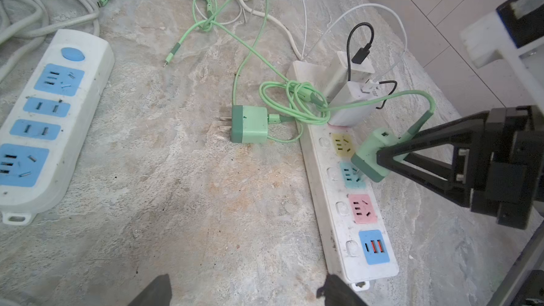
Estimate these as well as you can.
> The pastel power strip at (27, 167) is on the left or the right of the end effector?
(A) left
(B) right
A
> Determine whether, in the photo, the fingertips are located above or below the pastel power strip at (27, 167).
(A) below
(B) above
A
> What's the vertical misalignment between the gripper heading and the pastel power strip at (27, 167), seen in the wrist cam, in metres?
0.010 meters up
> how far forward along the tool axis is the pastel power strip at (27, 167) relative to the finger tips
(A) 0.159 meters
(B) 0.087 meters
B
